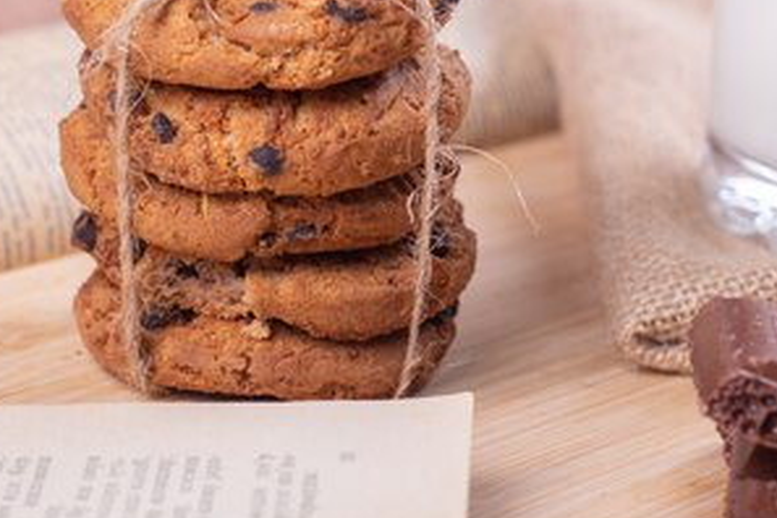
| measured depth of the stack of cookie at (270, 168) | 447 mm |
| distance from camera to the chocolate chip cookie at (268, 6) | 447 mm |
| camera-nearest of the point at (103, 192) and the point at (741, 98) | the point at (103, 192) |
| range to the point at (14, 291) | 532 mm |
| true distance the point at (741, 98) to the stack of cookie at (270, 168) | 135 mm |
| the point at (24, 252) camera depth | 552 mm |
| the chocolate chip cookie at (268, 6) / the point at (103, 192) distance | 46 mm |
